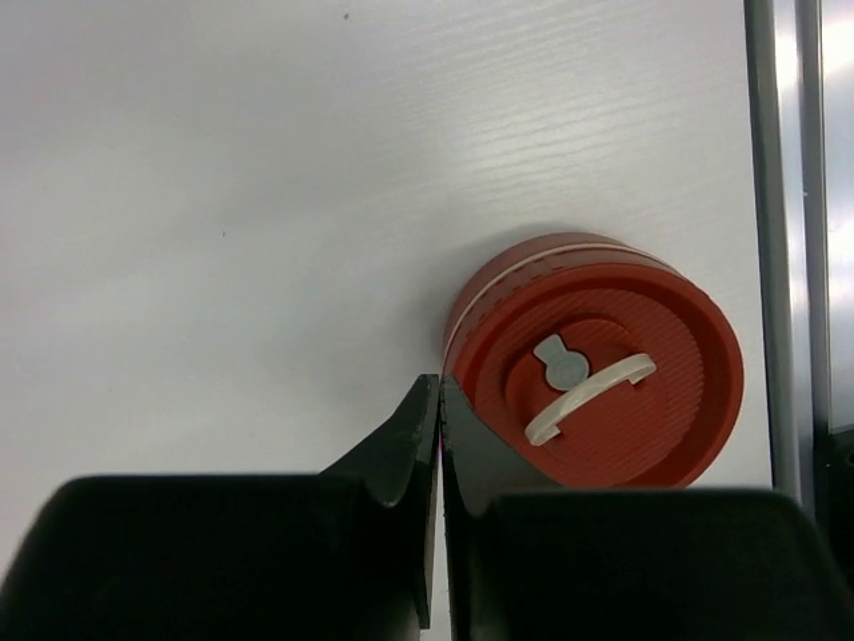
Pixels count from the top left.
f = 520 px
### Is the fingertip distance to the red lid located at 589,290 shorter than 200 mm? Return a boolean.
true

